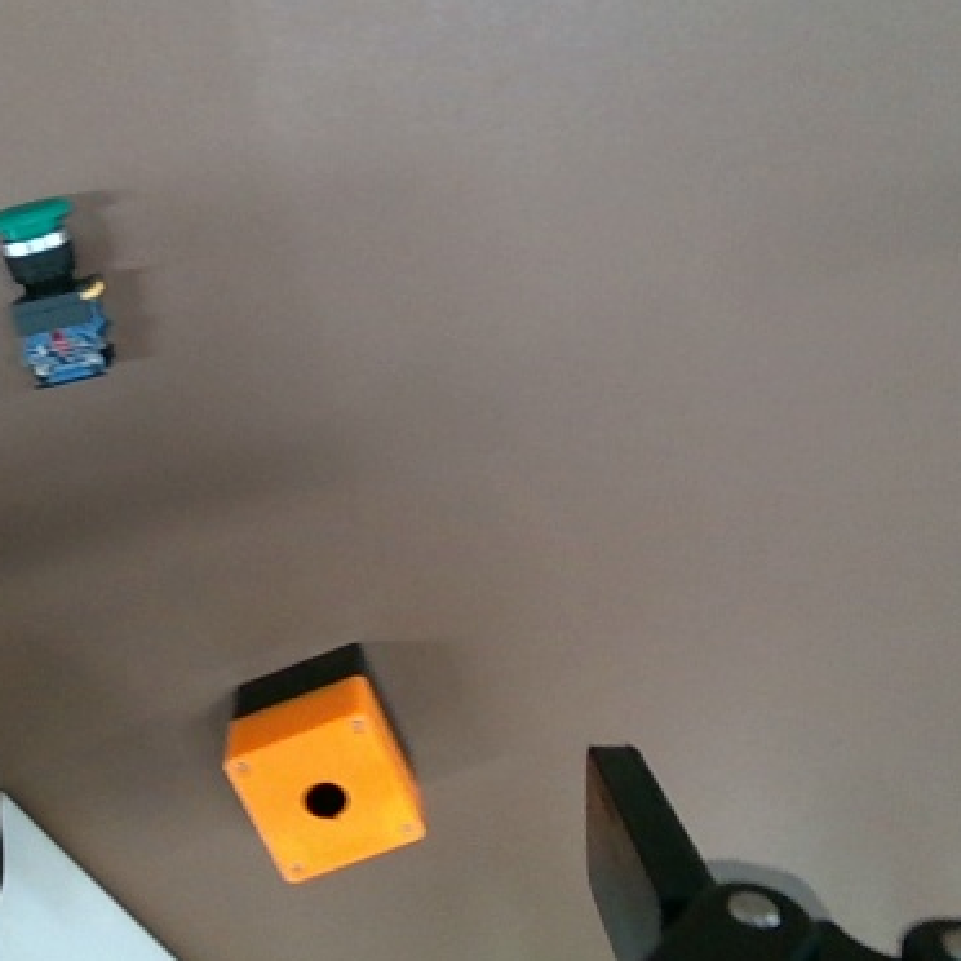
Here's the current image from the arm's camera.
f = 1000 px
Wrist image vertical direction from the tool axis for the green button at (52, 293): up
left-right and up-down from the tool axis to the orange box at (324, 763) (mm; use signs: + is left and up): (+3, -142)
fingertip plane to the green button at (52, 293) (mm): 282
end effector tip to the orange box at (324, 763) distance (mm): 320
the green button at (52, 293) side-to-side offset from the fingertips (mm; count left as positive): +120
